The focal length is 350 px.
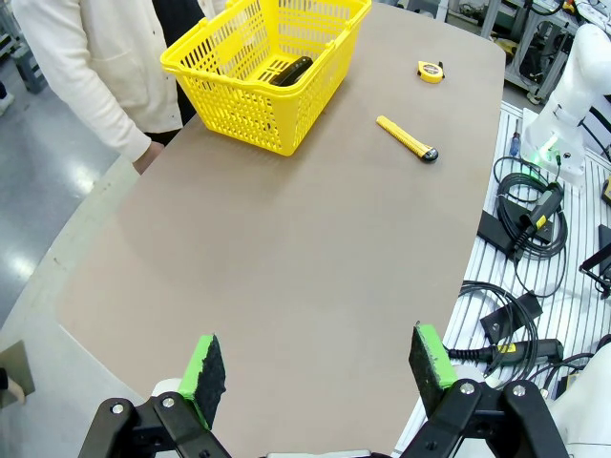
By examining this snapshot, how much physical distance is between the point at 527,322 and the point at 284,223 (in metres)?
0.508

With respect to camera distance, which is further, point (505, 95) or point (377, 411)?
point (505, 95)

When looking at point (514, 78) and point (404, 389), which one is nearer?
point (404, 389)

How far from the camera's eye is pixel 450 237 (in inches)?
21.26

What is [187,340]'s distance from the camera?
0.472 m

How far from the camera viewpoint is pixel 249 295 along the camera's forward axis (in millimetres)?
502

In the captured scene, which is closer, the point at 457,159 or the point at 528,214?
the point at 457,159

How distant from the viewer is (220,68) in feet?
2.006

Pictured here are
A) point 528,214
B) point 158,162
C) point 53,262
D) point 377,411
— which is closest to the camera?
point 377,411

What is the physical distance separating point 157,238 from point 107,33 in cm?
40.8

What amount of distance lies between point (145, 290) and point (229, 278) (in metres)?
0.141

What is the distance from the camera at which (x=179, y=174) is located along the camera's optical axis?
603 millimetres

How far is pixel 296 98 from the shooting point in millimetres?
459

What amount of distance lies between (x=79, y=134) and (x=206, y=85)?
6.640 feet

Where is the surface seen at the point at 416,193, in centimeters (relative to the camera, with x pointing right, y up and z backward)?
(19.7, 6.9, -57.9)

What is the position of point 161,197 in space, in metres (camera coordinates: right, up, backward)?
(-0.254, 0.064, -0.582)

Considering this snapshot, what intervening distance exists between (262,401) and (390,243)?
30.7 centimetres

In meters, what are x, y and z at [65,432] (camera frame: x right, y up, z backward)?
(-1.056, -0.888, -1.078)

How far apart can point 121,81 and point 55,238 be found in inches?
55.24

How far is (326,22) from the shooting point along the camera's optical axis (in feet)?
2.077

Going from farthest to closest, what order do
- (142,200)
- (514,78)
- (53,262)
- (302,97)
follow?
(514,78) → (53,262) → (142,200) → (302,97)

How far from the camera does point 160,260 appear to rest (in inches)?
20.80

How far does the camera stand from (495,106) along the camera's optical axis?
0.691m
